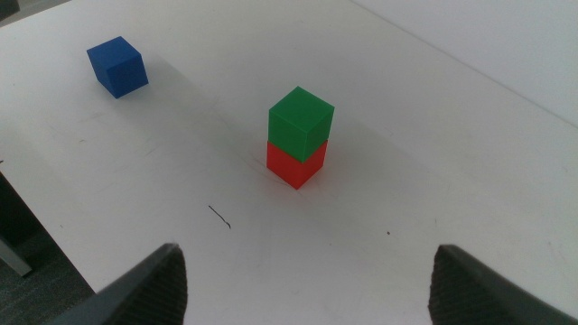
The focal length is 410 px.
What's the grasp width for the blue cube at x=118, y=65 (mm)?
Something like 66 mm.

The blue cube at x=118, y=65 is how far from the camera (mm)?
Looks like 521 mm.

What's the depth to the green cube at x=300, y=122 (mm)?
I'd say 408 mm.

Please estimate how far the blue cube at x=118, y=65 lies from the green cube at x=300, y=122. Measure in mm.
Approximately 267 mm.

